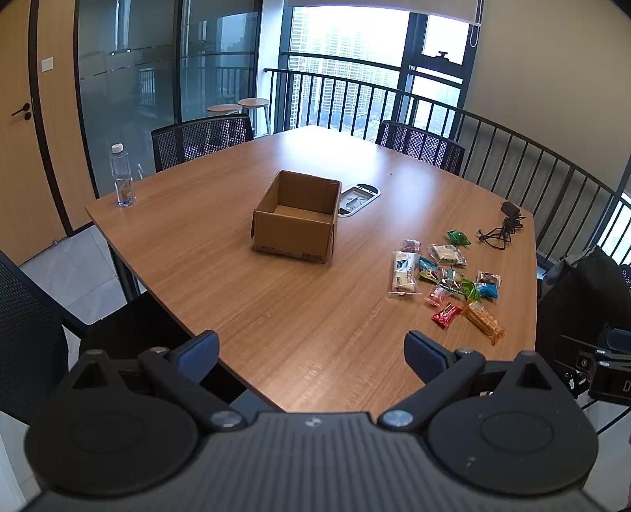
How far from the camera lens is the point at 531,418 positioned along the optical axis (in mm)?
49

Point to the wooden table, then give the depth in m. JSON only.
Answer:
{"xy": [276, 323], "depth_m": 0.480}

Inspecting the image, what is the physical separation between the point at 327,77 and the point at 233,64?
89.9cm

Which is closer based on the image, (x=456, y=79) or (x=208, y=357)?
(x=208, y=357)

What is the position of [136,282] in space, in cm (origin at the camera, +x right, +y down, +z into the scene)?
(-58.0, 6.5, 84.5)

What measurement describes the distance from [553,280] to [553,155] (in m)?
1.230

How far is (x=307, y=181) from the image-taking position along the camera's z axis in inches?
27.70

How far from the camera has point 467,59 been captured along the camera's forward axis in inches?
57.61

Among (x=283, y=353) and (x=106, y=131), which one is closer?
(x=283, y=353)

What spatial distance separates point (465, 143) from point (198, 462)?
2155 millimetres

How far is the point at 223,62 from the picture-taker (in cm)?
206.5

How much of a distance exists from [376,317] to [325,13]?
273.5 centimetres

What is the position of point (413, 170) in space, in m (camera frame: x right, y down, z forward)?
(0.402, -0.371, 1.092)

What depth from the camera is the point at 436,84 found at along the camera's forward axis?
176.5 centimetres

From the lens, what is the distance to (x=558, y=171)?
1.335 m

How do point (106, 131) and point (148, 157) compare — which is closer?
point (106, 131)

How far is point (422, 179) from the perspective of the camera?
3.413ft

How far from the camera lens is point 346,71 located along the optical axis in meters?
2.126

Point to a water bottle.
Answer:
[122, 177]
